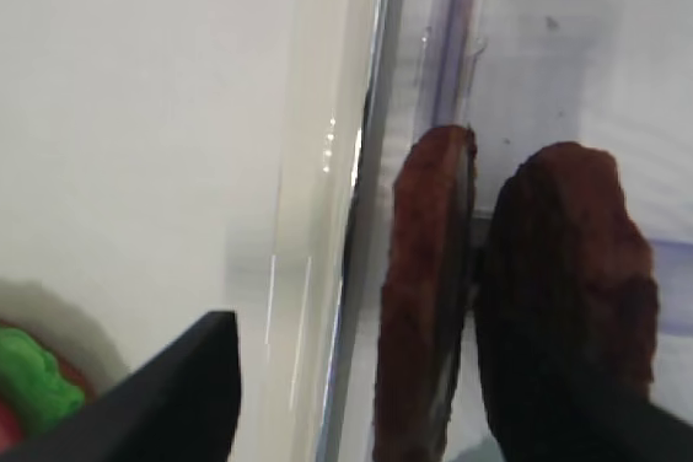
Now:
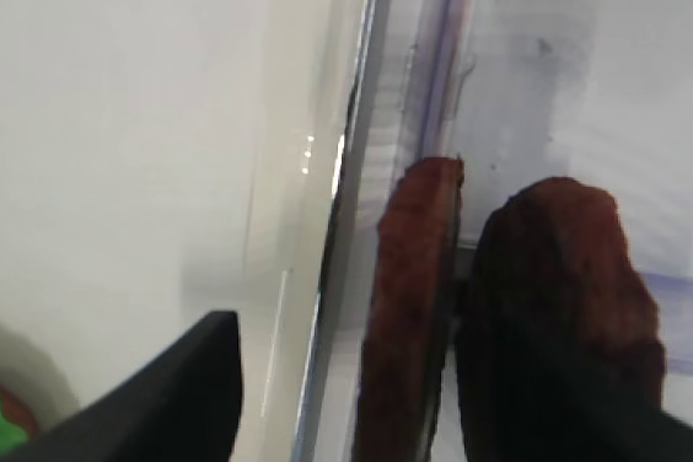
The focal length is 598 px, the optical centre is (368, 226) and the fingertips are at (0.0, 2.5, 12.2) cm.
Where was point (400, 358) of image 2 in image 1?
[415, 298]
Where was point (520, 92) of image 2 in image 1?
[530, 69]
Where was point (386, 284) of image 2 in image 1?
[401, 234]
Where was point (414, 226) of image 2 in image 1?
[425, 181]
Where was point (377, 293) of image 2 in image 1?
[394, 244]
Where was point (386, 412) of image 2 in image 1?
[403, 344]
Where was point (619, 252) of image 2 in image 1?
[618, 205]
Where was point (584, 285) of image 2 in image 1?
[583, 232]
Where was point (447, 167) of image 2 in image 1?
[456, 131]
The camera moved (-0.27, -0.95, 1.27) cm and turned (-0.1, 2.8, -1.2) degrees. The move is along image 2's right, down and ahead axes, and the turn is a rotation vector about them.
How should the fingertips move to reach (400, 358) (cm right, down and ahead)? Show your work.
Same point in image 1: (415, 298)
Lens distortion: small
Without the rotation = (415, 298) rotated by (0.1, -2.8, 1.2) degrees = (384, 297)
Disparity in y = 297 - 358 = -61 px
Pixels from centre = 297 - 226 = 71 px
Depth = (focal length * move down - pixels from centre * move ahead) / disparity = (598 * (-0.95) - 71 * 1.27) / (-61) = (-568.1 - 90.17) / (-61) = -658.27 / (-61) = 10.8 cm
Right of the camera = (x - centre x) * depth / focal length = (400 - 368) * 10.8 / 598 = 0.6 cm
Down from the camera = (y - centre y) * depth / focal length = (358 - 226) * 10.8 / 598 = 2.4 cm
Offset = (right, down, depth) - fingertips = (0.6, 2.4, 10.8) - (0.0, 2.5, 12.2) = (0.6, -0.1, -1.4) cm
Is that point where the fingertips would close? yes
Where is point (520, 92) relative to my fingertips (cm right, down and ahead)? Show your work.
Same point in image 1: (530, 69)
Lens distortion: small
Without the rotation = (530, 69) rotated by (0.1, -2.8, 1.2) degrees = (502, 73)
Disparity in y = 73 - 92 = -19 px
Pixels from centre = 73 - 226 = -153 px
Depth = (focal length * move down - pixels from centre * move ahead) / disparity = (598 * (-0.95) - (-153) * 1.27) / (-19) = (-568.1 - (-194.31)) / (-19) = -373.79 / (-19) = 19.7 cm
Right of the camera = (x - centre x) * depth / focal length = (520 - 368) * 19.7 / 598 = 5.0 cm
Down from the camera = (y - centre y) * depth / focal length = (92 - 226) * 19.7 / 598 = -4.4 cm
Offset = (right, down, depth) - fingertips = (5.0, -4.4, 19.7) - (0.0, 2.5, 12.2) = (5.0, -6.9, 7.5) cm
Is that point where the fingertips would close? no
